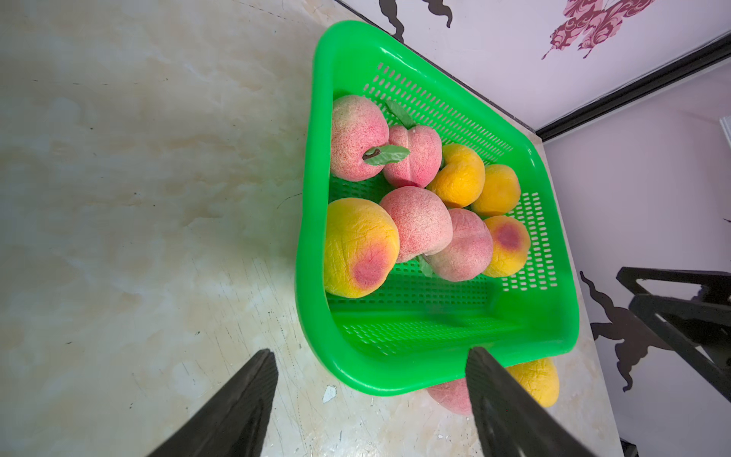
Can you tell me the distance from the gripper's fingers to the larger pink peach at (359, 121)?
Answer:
176 millimetres
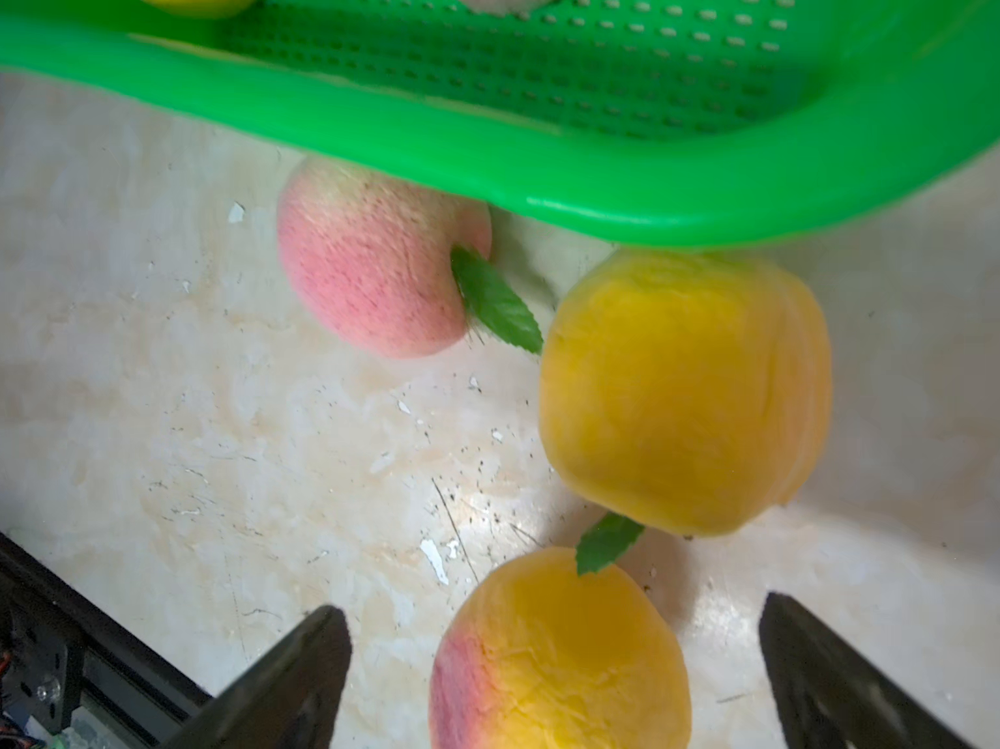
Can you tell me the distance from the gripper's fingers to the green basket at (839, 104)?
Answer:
104 millimetres
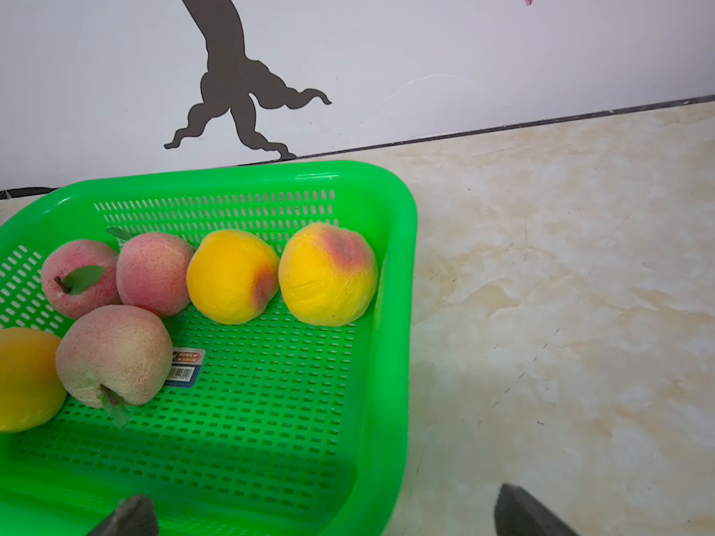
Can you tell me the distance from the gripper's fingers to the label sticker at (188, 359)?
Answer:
259 millimetres
